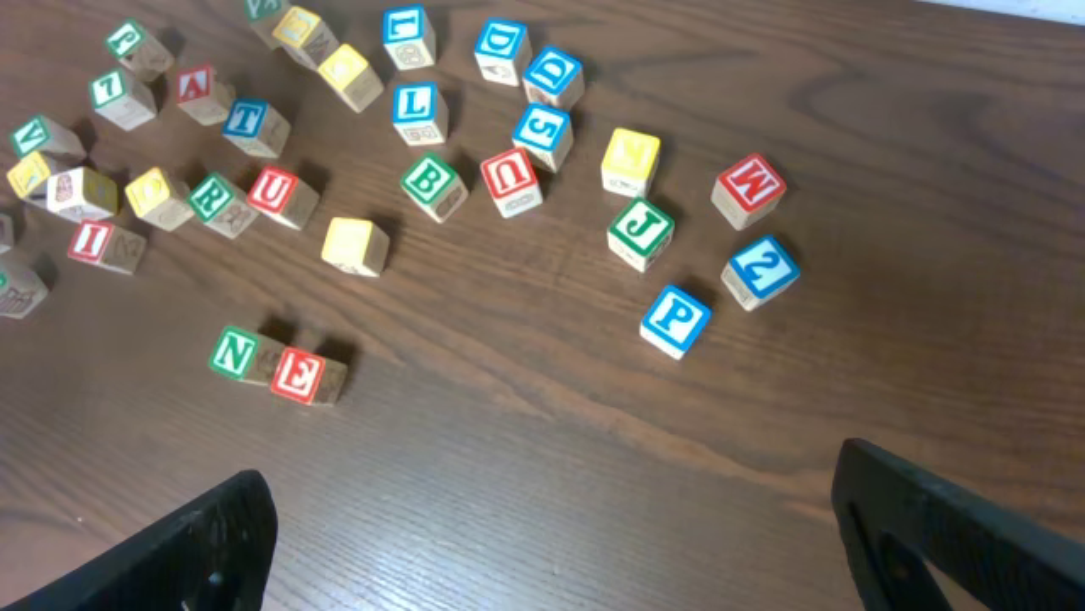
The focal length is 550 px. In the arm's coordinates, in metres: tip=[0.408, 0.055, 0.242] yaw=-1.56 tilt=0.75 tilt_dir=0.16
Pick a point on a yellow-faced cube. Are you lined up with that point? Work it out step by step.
Yellow-faced cube: pixel (356, 243)
Spot straight below the gripper: (596, 485)
Error right in the image ≈ -0.151 m
Error up in the image ≈ 0.150 m
Image right, in the arm's axes = (cos(yaw), sin(yaw)) = (cos(-1.56), sin(-1.56)) = (0.011, -1.000)
Image up, in the arm's axes = (-sin(yaw), cos(yaw)) = (1.000, 0.011)
Move = error right * image right + error up * image up = -0.151 * (0.011, -1.000) + 0.150 * (1.000, 0.011) = (0.148, 0.153) m
Goal = tip + move = (0.408, 0.055) + (0.148, 0.153) = (0.556, 0.208) m
Distance to move = sqrt(0.148^2 + 0.153^2) = 0.213 m
Lined up (within 0.02 m)? 0.213 >= 0.02, so no
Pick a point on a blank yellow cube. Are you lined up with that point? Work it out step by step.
Blank yellow cube: pixel (156, 192)
Spot straight below the gripper: (596, 485)
Error right in the image ≈ -0.313 m
Error up in the image ≈ 0.199 m
Image right, in the arm's axes = (cos(yaw), sin(yaw)) = (cos(-1.56), sin(-1.56)) = (0.011, -1.000)
Image up, in the arm's axes = (-sin(yaw), cos(yaw)) = (1.000, 0.011)
Move = error right * image right + error up * image up = -0.313 * (0.011, -1.000) + 0.199 * (1.000, 0.011) = (0.196, 0.315) m
Goal = tip + move = (0.408, 0.055) + (0.196, 0.315) = (0.604, 0.370) m
Distance to move = sqrt(0.196^2 + 0.315^2) = 0.371 m
Lined up (within 0.02 m)? 0.371 >= 0.02, so no
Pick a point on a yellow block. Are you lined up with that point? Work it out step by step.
Yellow block: pixel (634, 146)
Spot straight below the gripper: (596, 485)
Error right in the image ≈ 0.031 m
Error up in the image ≈ 0.203 m
Image right, in the arm's axes = (cos(yaw), sin(yaw)) = (cos(-1.56), sin(-1.56)) = (0.011, -1.000)
Image up, in the arm's axes = (-sin(yaw), cos(yaw)) = (1.000, 0.011)
Move = error right * image right + error up * image up = 0.031 * (0.011, -1.000) + 0.203 * (1.000, 0.011) = (0.203, -0.029) m
Goal = tip + move = (0.408, 0.055) + (0.203, -0.029) = (0.611, 0.026) m
Distance to move = sqrt(0.203^2 + (-0.029)^2) = 0.205 m
Lined up (within 0.02 m)? 0.205 >= 0.02, so no
